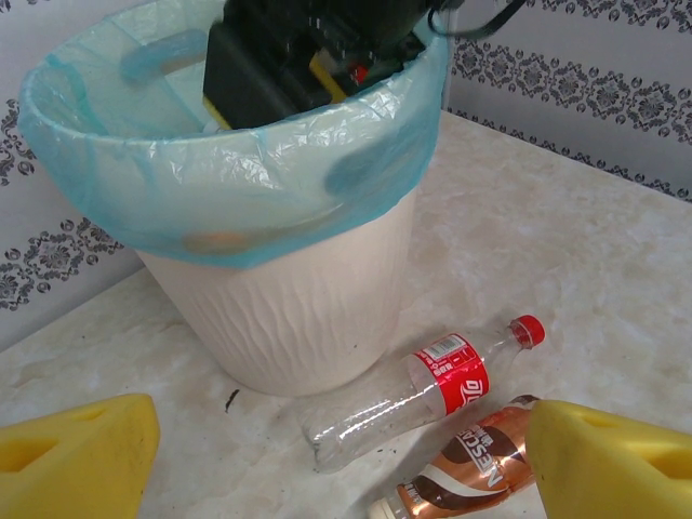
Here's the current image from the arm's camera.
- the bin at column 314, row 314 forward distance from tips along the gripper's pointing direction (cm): 19.2
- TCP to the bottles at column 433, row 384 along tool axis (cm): 20.8
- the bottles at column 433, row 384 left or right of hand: right
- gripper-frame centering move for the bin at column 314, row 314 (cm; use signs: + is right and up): [-2.0, -9.7]
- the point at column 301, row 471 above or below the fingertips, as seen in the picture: below
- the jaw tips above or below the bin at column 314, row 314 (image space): below
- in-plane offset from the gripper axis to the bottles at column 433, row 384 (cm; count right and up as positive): [7.7, -17.7]
